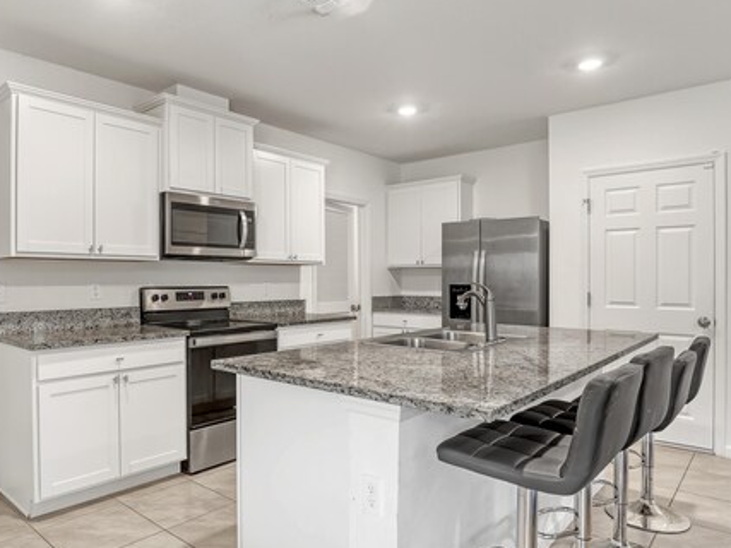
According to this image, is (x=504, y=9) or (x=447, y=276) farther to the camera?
(x=447, y=276)

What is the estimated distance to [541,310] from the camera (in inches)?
183

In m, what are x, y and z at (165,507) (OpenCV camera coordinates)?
(-1.07, 1.24, 2.77)

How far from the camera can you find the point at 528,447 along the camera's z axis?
166cm

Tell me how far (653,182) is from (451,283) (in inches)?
68.4

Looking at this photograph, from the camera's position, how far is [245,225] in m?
3.82

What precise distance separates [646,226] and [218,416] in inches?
132

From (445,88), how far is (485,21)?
3.22ft

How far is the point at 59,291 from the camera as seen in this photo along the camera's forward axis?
3.16 meters

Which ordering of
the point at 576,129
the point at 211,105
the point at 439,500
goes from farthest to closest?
the point at 576,129 → the point at 211,105 → the point at 439,500

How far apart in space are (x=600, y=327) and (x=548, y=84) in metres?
1.89

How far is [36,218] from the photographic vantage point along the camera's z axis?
9.01ft

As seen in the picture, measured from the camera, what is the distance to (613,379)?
1.45 meters

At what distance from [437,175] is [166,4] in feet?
13.0

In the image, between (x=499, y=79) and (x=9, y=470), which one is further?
(x=499, y=79)

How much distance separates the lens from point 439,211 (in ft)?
18.6

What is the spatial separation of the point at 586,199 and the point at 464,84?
55.4 inches

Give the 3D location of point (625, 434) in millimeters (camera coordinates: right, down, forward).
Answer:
(737, 460, 1648)

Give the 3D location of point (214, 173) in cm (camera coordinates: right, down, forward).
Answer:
(-104, -69, 364)

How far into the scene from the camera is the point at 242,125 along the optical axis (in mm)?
3822

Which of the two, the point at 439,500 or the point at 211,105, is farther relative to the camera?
the point at 211,105

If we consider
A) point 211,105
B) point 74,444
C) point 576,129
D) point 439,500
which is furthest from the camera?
point 576,129

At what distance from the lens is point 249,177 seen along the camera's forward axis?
3893 millimetres
